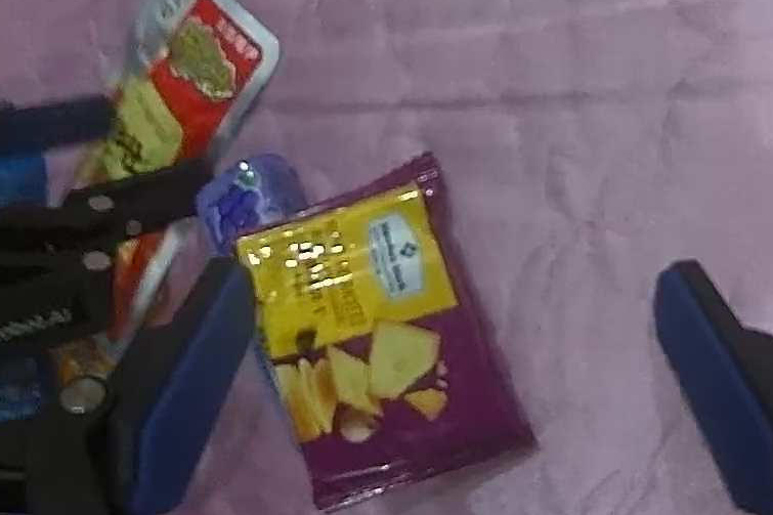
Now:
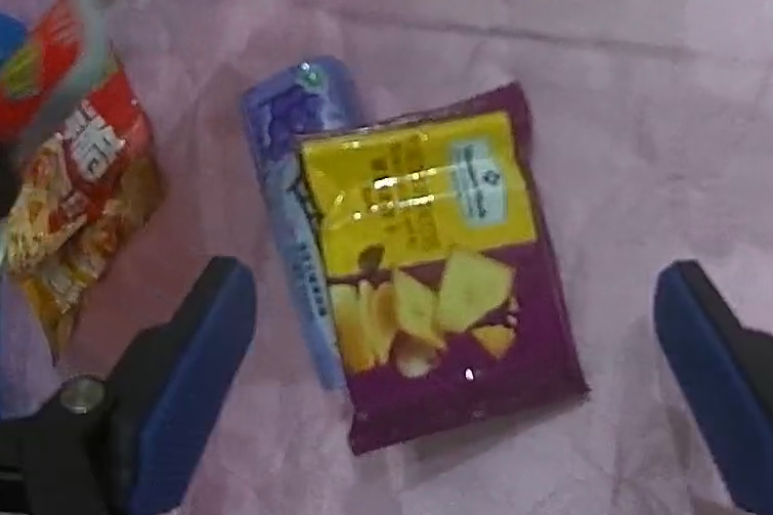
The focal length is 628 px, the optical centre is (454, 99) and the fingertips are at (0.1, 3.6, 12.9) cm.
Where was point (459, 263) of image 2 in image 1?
[385, 335]
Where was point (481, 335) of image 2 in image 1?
[414, 400]
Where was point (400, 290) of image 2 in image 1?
[335, 364]
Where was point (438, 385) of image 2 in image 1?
[380, 449]
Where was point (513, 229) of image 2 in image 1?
[433, 298]
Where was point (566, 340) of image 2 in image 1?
[499, 399]
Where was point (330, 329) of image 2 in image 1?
[282, 401]
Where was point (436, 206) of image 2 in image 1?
[357, 283]
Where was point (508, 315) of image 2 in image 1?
[438, 379]
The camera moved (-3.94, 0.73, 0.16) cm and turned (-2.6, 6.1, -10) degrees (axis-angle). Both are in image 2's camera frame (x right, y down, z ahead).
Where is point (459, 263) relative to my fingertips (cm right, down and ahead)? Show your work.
In image 1: (385, 335)
Lens distortion: small
With the camera's turn undone = (385, 335) rotated by (2.6, -6.1, 10) degrees = (280, 286)
Disparity in x = 280 - 459 = -179 px
Pixels from centre = 280 - 454 = -174 px
Depth = (focal length · move right - pixels from centre · move ahead) / disparity = (628 · (-3.94) - (-174) · 0.16) / (-179) = (-2474.32 - (-27.84)) / (-179) = -2446.48 / (-179) = 13.7 cm
Right of the camera = (x - centre x) · depth / focal length = (459 - 454) · 13.7 / 628 = 0.1 cm
Down from the camera = (y - centre y) · depth / focal length = (263 - 99) · 13.7 / 628 = 3.6 cm
Offset = (right, down, depth) - fingertips = (0.1, 3.6, 13.7) - (0.1, 3.6, 12.9) = (0.0, 0.0, 0.8) cm
Between the fingers? maybe
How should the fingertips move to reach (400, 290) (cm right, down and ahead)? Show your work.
In image 1: (335, 364)
Lens distortion: large, but it has little effect on this depth
With the camera's turn undone = (335, 364) rotated by (2.6, -6.1, 10) degrees = (224, 308)
Disparity in x = 224 - 400 = -176 px
Pixels from centre = 224 - 454 = -230 px
Depth = (focal length · move right - pixels from centre · move ahead) / disparity = (628 · (-3.94) - (-230) · 0.16) / (-176) = (-2474.32 - (-36.8)) / (-176) = -2437.52 / (-176) = 13.8 cm
Right of the camera = (x - centre x) · depth / focal length = (400 - 454) · 13.8 / 628 = -1.2 cm
Down from the camera = (y - centre y) · depth / focal length = (290 - 99) · 13.8 / 628 = 4.2 cm
Offset = (right, down, depth) - fingertips = (-1.2, 4.2, 13.8) - (0.1, 3.6, 12.9) = (-1.3, 0.6, 0.9) cm
Between the fingers? maybe
